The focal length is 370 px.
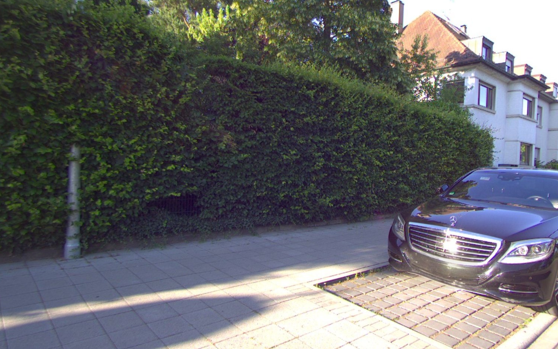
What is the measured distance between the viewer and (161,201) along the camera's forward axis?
6074 mm

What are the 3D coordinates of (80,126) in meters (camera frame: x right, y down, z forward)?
(-2.49, -0.58, 4.77)

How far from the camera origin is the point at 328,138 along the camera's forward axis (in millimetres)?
7265

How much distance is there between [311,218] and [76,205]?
4282mm

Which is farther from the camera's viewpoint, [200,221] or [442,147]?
[442,147]

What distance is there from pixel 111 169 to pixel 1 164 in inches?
45.5

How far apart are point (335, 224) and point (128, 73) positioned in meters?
4.92

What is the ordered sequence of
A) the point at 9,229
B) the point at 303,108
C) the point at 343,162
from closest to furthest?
the point at 9,229 → the point at 303,108 → the point at 343,162

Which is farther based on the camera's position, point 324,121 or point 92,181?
point 324,121

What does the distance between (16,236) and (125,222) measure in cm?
122

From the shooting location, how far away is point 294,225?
24.4 feet

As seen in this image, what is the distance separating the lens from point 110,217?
508 centimetres

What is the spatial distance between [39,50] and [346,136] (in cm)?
530

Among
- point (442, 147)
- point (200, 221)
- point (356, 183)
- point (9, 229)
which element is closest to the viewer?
point (9, 229)

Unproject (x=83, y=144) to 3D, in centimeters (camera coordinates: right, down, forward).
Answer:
(-248, -36, 481)

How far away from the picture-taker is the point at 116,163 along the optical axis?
5105 millimetres

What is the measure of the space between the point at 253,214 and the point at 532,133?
78.3ft

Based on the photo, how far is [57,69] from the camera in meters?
4.53

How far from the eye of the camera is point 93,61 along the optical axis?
15.8 feet

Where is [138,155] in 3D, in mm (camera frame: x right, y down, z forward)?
(-1955, -260, 5248)

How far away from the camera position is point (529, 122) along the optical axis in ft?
74.8

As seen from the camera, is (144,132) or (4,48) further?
(144,132)

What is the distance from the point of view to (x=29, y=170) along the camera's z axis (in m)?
4.55
